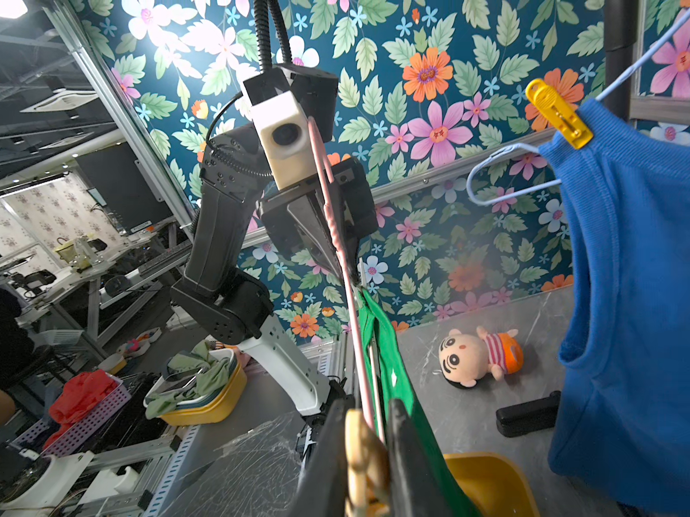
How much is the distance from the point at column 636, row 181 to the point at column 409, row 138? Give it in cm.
49.6 cm.
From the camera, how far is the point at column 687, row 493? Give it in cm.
33.0 cm.
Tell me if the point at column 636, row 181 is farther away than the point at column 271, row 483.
Nope.
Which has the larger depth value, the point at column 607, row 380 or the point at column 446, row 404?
The point at column 446, row 404.
